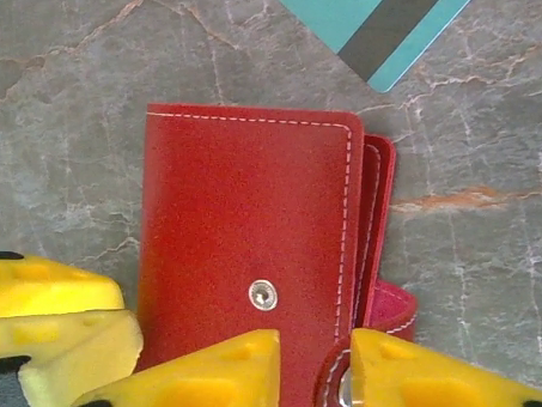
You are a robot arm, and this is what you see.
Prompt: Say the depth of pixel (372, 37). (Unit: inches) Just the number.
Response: 5.0

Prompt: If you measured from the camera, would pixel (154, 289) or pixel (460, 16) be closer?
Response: pixel (460, 16)

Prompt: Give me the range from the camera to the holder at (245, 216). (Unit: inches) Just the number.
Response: 5.3

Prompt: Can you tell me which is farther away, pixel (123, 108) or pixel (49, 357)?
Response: pixel (123, 108)

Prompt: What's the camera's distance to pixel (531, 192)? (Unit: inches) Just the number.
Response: 4.5

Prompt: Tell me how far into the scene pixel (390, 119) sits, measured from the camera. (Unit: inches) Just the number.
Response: 5.1

